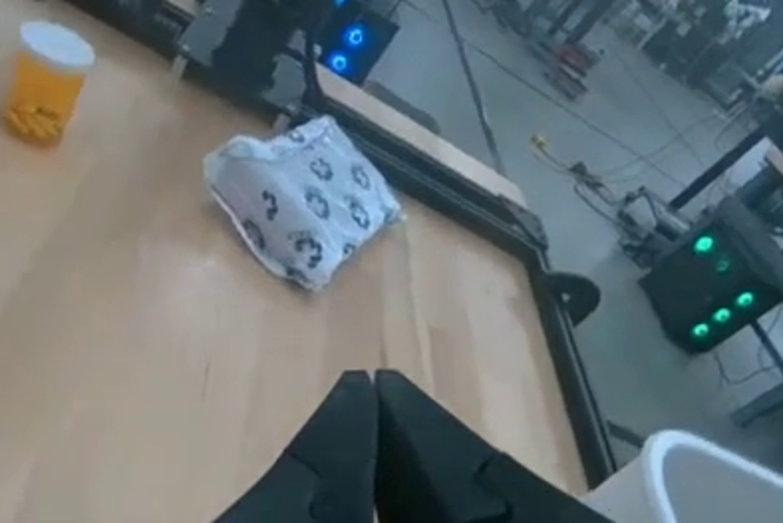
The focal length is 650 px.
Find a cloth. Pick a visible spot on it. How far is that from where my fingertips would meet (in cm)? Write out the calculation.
Where the fingertips would meet: pixel (364, 420), depth ≈ 10.9 cm
Cloth: pixel (299, 189), depth ≈ 47.0 cm
Forward = object depth - fingertip depth = 47.0 - 10.9 = 36.1 cm
Right of the fingertips ≈ -1.3 cm
Down from the fingertips ≈ -10.6 cm
Distance = sqrt(forward^2 + right^2 + down^2) = sqrt(36.1^2 + (-1.3)^2 + (-10.6)^2) = 37.6 cm
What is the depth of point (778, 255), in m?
3.09
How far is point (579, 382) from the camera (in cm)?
56.1
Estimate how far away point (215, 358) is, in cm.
38.2
